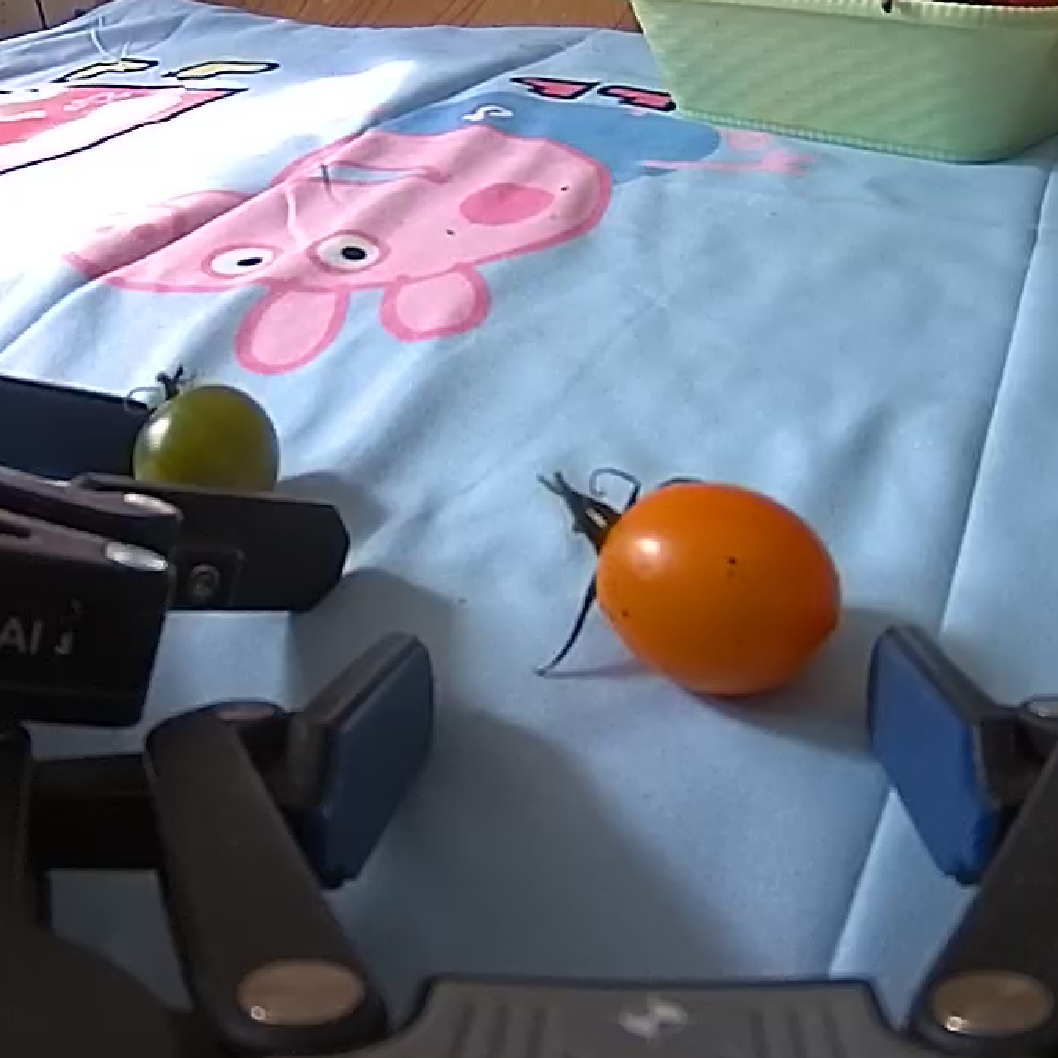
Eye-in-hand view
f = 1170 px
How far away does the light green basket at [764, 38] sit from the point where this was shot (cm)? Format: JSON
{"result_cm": 38.2}
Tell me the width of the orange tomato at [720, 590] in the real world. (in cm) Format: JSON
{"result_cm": 3.4}
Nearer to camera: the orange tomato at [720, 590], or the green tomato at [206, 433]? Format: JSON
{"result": "orange tomato"}
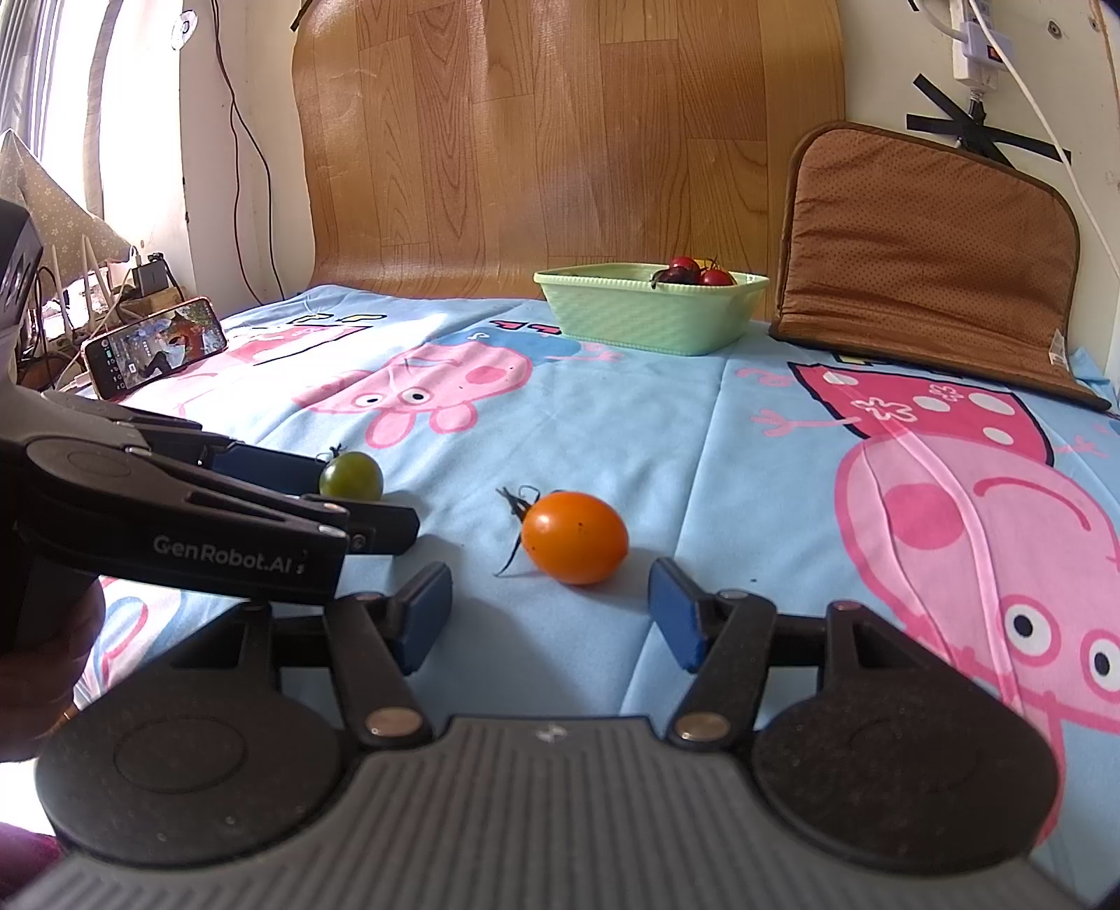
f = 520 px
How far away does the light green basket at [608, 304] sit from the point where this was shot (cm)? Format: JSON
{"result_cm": 38.3}
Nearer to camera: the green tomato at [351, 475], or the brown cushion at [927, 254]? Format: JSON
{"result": "green tomato"}
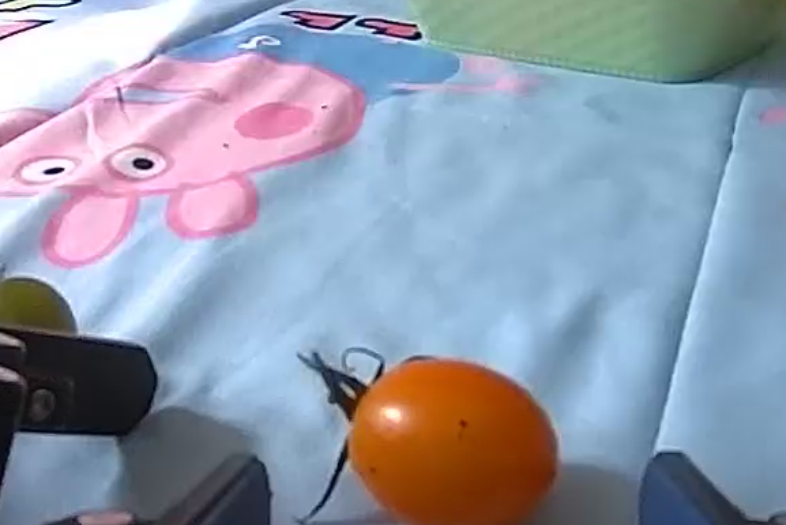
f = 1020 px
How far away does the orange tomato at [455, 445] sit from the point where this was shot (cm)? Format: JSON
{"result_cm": 15.9}
